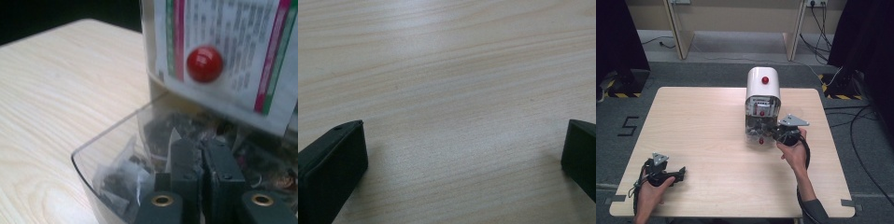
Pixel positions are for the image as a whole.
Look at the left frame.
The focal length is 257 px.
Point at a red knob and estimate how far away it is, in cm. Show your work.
Position in the image: (205, 64)
Endpoints: (191, 51), (217, 77)
Span in pixels = sqrt((217 - 191)**2 + (77 - 51)**2) = 37 px
Real span ~ 1.7 cm
Depth = focal length * real span / span in pixels = 257 * 1.7 / 37 = 11.8 cm
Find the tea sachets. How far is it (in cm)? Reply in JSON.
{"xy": [126, 177], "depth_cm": 15.5}
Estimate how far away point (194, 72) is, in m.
0.117
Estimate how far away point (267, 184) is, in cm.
16.6
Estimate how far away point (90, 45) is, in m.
0.471
